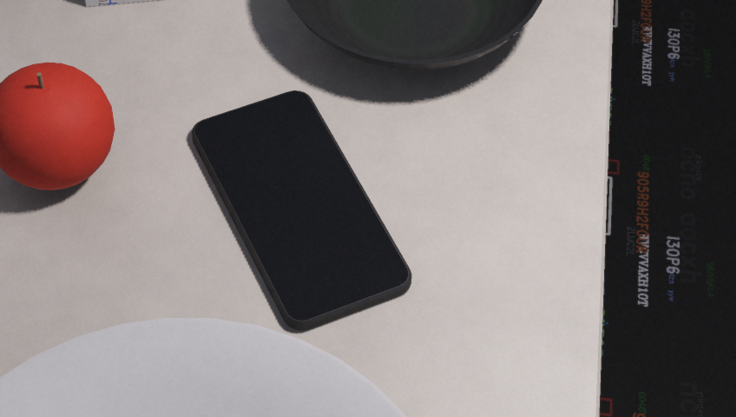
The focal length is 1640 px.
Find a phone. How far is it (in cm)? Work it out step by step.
Position in the image: (300, 210)
Opposite edges: (242, 237), (357, 178)
Apparent span = √((357 − 242)² + (237 − 178)²) = 129 px
Actual span ≈ 7.3 cm
Depth = focal length × actual span / apparent span = 1640 × 7.3 / 129 = 92.8 cm
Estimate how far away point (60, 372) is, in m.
0.810
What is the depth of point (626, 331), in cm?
169.8
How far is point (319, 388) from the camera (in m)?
0.810
